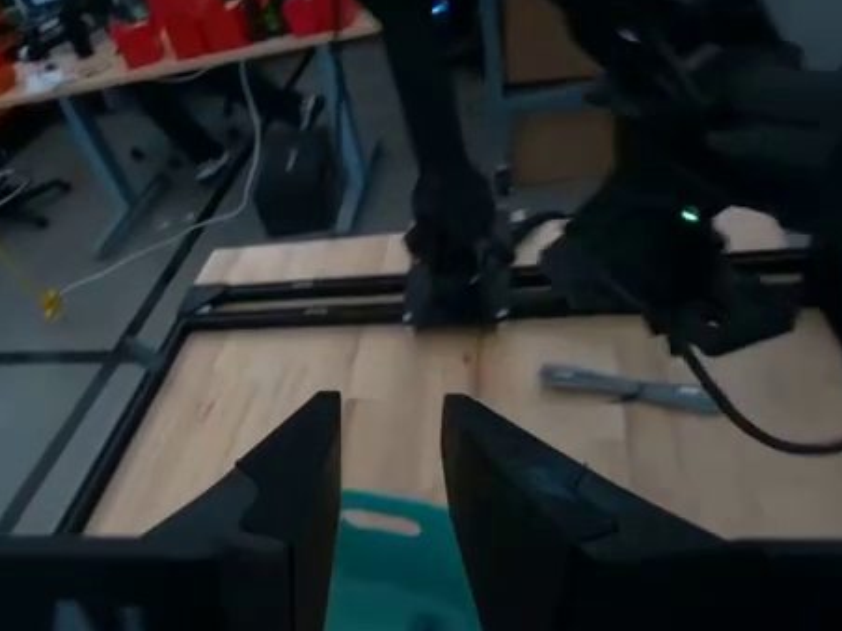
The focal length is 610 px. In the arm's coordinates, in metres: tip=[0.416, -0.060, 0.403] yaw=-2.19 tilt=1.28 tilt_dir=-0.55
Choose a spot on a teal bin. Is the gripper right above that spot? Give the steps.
Teal bin: at (403, 605)
Spot straight below the gripper: below the picture
Offset right in the picture ≈ -0.051 m
Offset up in the picture ≈ 0.175 m
Picture right, in the arm's axes = (cos(yaw), sin(yaw)) = (cos(-2.19), sin(-2.19)) = (-0.580, -0.814)
Picture up, in the arm's axes = (-sin(yaw), cos(yaw)) = (0.814, -0.580)
Move = offset right × picture right + offset up × picture up = -0.051 × (-0.580, -0.814) + 0.175 × (0.814, -0.580) = (0.172, -0.060) m
Goal = tip + move = (0.416, -0.060) + (0.172, -0.060) = (0.588, -0.120) m
Distance to move = √(0.172² + (-0.060)²) = 0.182 m
Lined up (within 0.02 m)? 0.182 ≥ 0.02, so no
